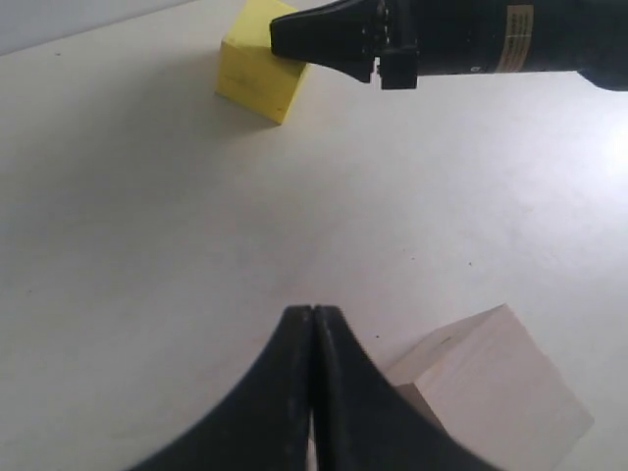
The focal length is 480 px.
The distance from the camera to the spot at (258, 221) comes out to 35 centimetres.
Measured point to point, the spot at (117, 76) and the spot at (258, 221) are 16 centimetres apart.
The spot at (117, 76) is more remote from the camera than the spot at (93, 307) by 7 centimetres.
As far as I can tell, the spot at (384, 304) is 36 centimetres from the camera.
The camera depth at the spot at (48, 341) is 29 centimetres.
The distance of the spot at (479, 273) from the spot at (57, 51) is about 37 centimetres.
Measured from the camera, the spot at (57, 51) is 36 centimetres away.
